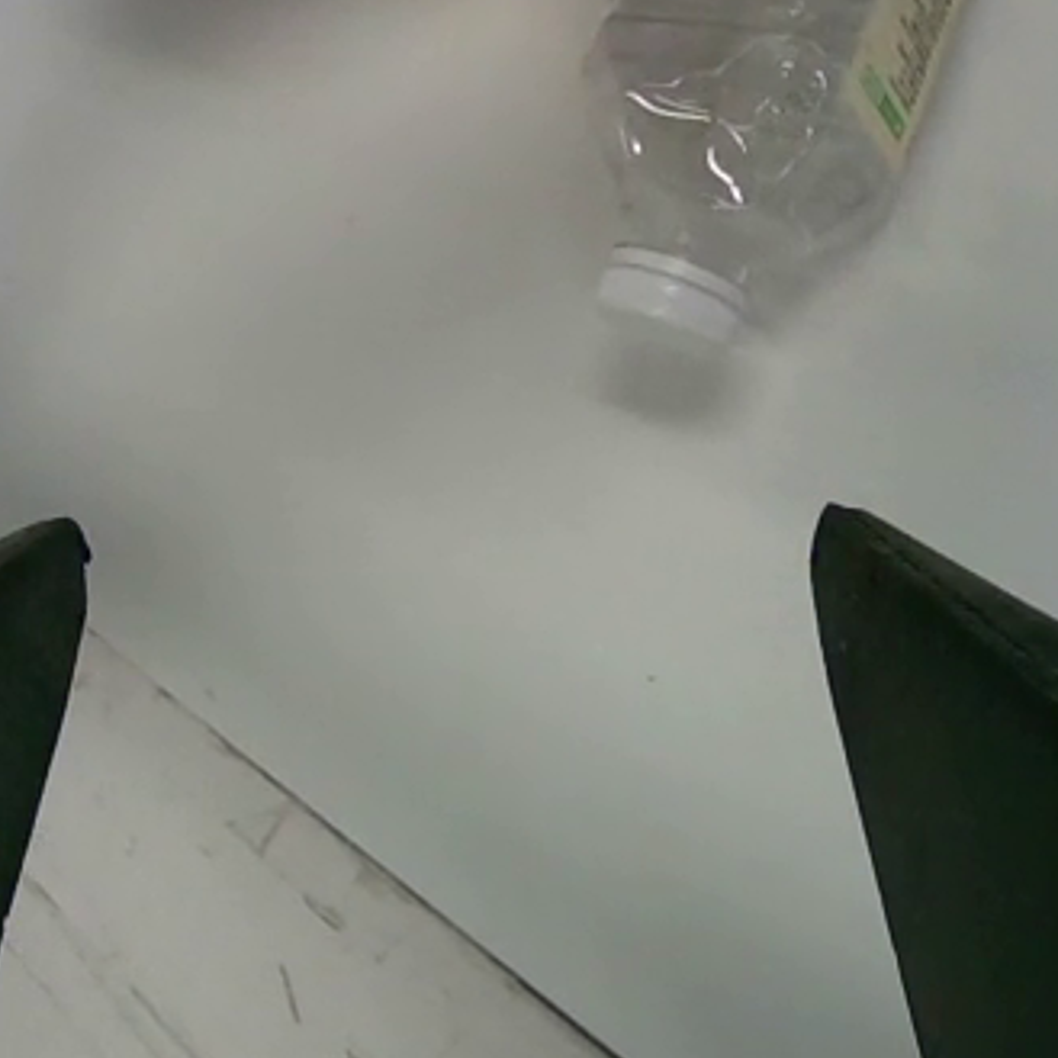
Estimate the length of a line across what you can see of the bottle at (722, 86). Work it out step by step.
Real size ≈ 9.2 cm
Edges: (597, 41), (906, 152)
Apparent size = sqrt((906 - 597)^2 + (152 - 41)^2) = 328 px
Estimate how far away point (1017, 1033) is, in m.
0.093
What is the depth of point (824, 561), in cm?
14.5
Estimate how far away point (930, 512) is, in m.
0.340
